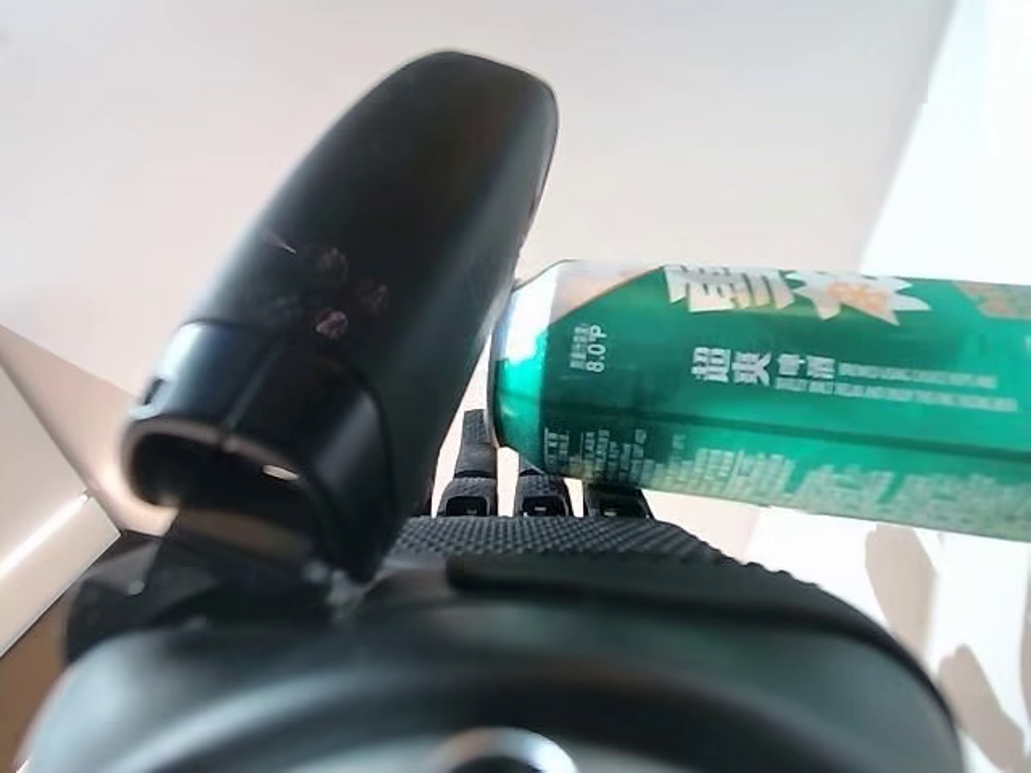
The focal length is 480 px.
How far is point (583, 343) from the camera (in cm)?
11.5
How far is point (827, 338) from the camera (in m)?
0.107
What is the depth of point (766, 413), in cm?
10.8
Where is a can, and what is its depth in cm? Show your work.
Pixel: (757, 405)
Edges: (756, 502), (772, 269)
Apparent size = √((772 - 756)² + (502 - 269)²) = 234 px
Physical size ≈ 5.7 cm
Depth = focal length × physical size / apparent size = 480 × 5.7 / 234 = 11.7 cm
